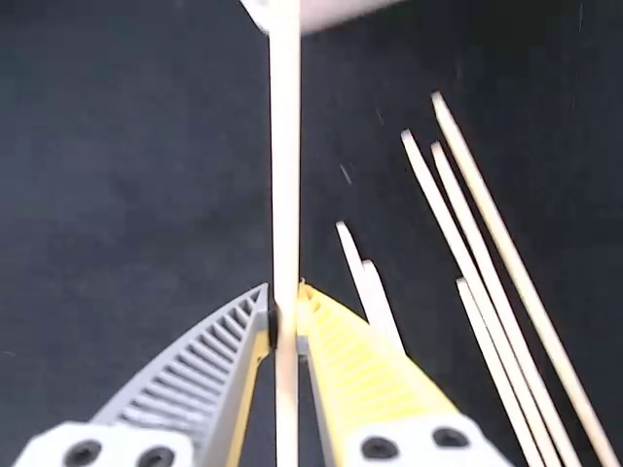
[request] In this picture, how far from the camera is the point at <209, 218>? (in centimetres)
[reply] roughly 23.0 cm
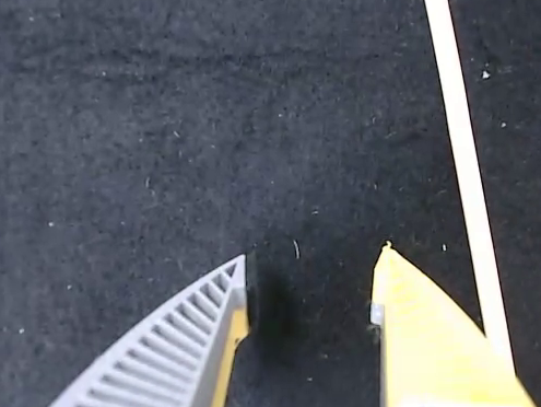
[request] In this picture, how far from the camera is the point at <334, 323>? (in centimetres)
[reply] roughly 13.6 cm
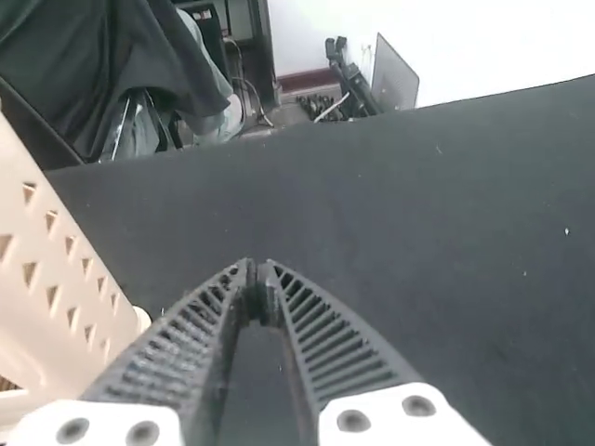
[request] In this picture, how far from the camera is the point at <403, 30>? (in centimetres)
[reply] roughly 109.9 cm
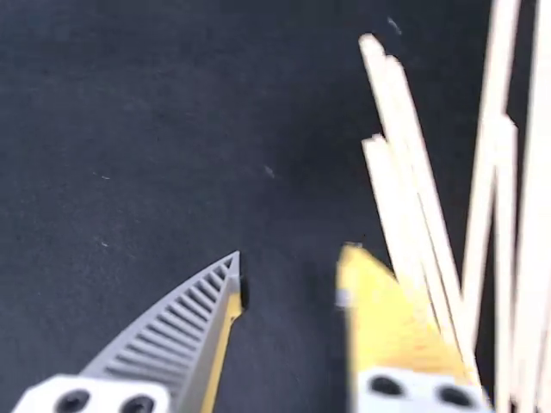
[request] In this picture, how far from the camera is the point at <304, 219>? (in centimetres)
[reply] roughly 16.3 cm
